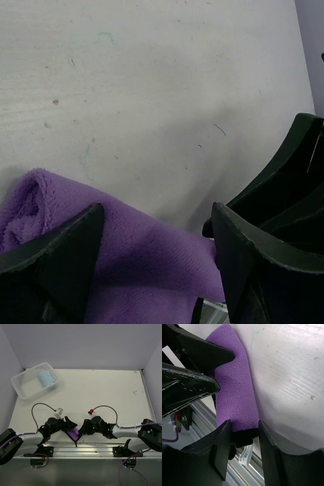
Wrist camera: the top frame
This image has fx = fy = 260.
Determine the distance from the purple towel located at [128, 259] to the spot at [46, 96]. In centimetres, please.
~10.3 cm

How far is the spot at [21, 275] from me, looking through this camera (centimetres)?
~6.8 cm

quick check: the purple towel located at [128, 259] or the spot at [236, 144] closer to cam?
the purple towel located at [128, 259]

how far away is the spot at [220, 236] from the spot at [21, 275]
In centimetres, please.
~8.9 cm

